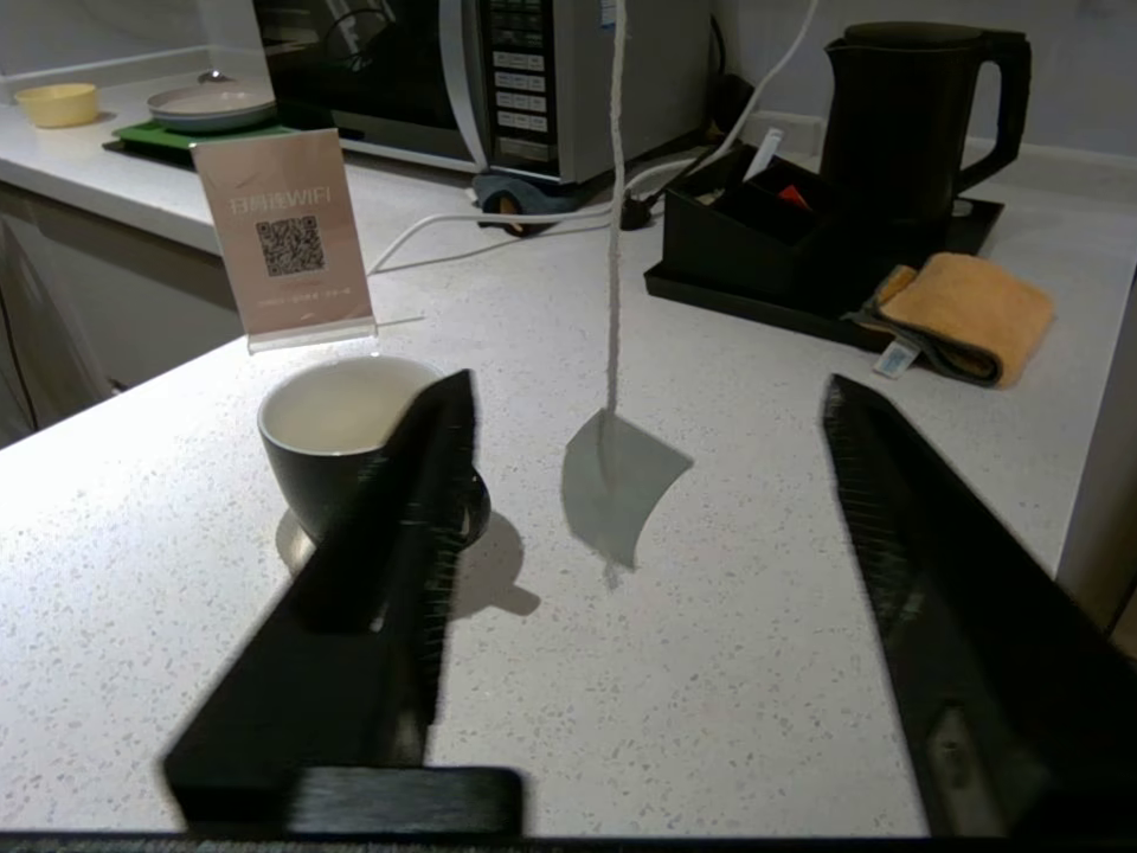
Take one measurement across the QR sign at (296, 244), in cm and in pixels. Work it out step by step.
Physical size: about 4.3 cm
Opposite edges: (262, 250), (320, 241)
Apparent size = sqrt((320 - 262)^2 + (250 - 241)^2) = 59 px
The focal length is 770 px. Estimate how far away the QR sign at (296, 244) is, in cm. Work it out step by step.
Depth = focal length * physical size / apparent size = 770 * 4.3 / 59 = 56.1 cm
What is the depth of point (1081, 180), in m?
0.850
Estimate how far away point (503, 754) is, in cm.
32.8
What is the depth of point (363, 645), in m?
0.083
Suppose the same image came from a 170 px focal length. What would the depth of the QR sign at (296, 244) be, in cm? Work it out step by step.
Depth = focal length * physical size / apparent size = 170 * 4.3 / 59 = 12.4 cm
